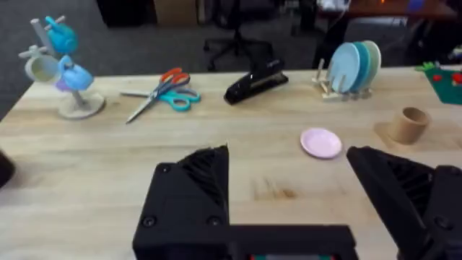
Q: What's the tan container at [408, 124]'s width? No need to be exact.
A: 62 mm
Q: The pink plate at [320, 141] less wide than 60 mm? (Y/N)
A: N
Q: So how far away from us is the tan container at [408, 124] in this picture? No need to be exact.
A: 507 mm
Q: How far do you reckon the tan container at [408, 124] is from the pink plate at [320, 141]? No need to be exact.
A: 166 mm
